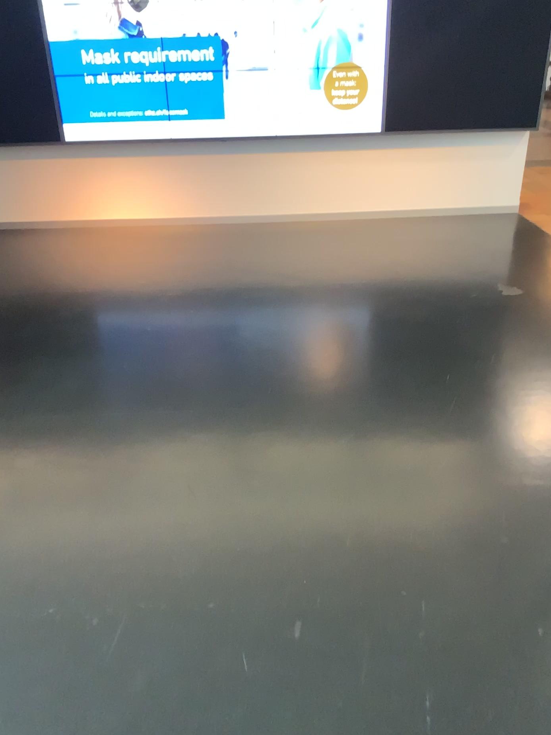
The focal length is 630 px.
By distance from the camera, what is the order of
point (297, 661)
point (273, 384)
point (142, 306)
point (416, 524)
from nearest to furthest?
point (297, 661)
point (416, 524)
point (273, 384)
point (142, 306)

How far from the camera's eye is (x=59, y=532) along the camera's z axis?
260 centimetres

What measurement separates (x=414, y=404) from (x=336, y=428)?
19.8 inches

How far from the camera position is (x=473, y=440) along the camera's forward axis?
3168mm

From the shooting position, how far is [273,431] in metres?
3.27

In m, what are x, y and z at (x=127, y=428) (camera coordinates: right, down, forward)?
(-0.77, 0.32, 3.30)

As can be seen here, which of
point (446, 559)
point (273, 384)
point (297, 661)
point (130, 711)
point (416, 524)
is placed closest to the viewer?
point (130, 711)

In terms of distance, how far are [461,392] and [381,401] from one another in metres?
0.47

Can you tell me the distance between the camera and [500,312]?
4.60 m

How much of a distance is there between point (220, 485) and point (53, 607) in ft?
2.87

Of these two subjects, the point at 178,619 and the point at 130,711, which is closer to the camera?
the point at 130,711

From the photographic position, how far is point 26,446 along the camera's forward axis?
3176 millimetres

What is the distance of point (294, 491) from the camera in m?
2.83

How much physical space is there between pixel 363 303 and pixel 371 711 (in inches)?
129

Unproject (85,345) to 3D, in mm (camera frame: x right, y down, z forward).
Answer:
(-1260, -149, 4212)

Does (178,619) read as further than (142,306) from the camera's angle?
No

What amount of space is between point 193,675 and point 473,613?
3.21 ft

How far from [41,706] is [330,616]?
96 cm

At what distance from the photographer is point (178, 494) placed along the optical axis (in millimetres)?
2819

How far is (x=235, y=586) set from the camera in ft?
7.67

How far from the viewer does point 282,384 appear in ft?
12.2

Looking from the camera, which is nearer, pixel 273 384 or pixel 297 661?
pixel 297 661

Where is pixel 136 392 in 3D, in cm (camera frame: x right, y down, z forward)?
(-80, 14, 364)
